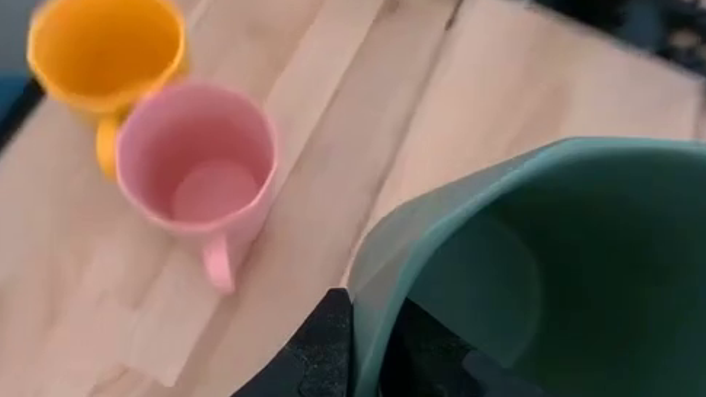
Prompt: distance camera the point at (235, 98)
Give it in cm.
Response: 26.5 centimetres

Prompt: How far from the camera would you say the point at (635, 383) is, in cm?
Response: 12.8 centimetres

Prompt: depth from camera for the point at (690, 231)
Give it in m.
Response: 0.111 metres

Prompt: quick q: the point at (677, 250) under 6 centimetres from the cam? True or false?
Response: false

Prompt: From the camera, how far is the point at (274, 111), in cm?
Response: 37.1 centimetres

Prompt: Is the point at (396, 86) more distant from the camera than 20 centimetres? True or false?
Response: true

